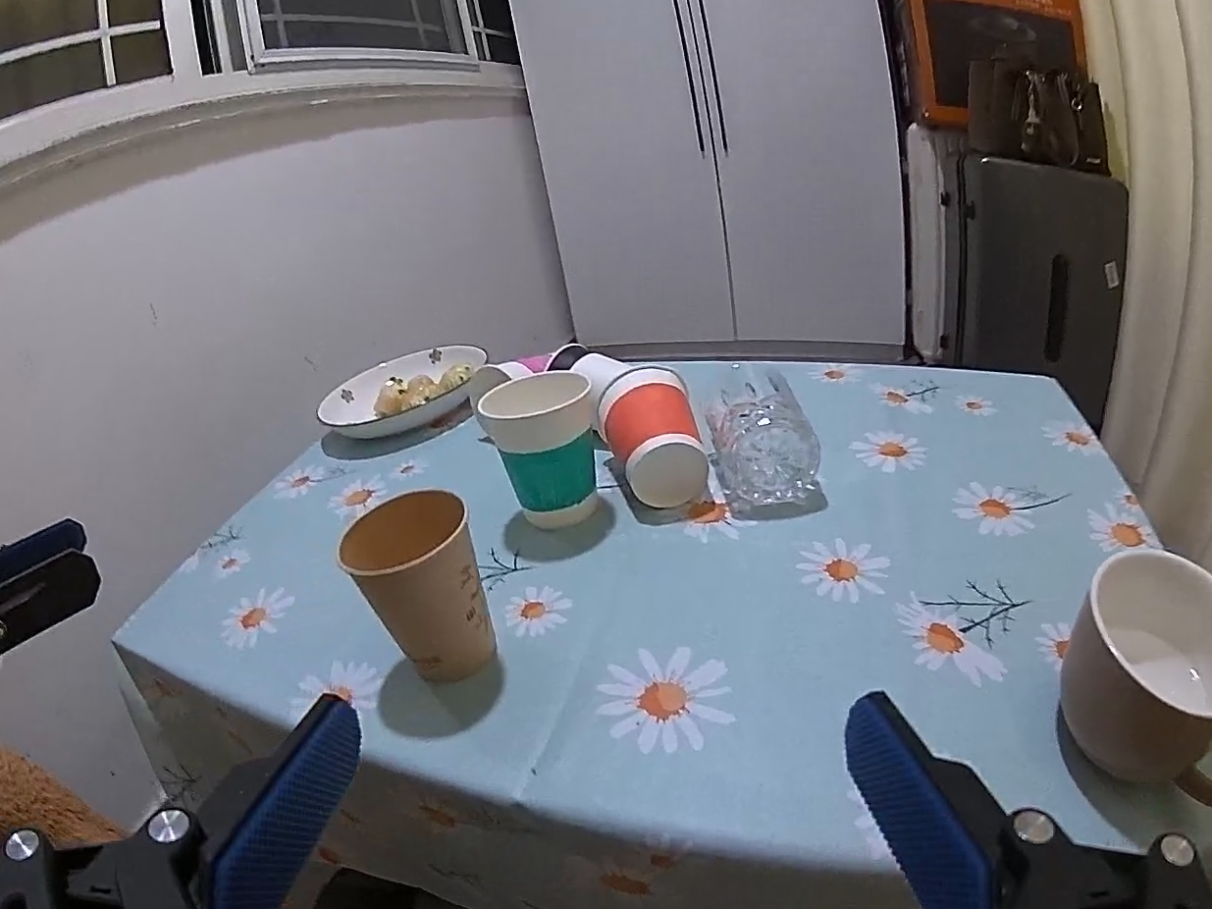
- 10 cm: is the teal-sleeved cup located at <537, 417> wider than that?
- no
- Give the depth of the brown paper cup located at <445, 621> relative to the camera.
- 29.4 cm
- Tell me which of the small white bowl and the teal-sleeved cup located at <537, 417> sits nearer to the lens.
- the teal-sleeved cup
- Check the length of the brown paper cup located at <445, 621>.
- 10.3 cm
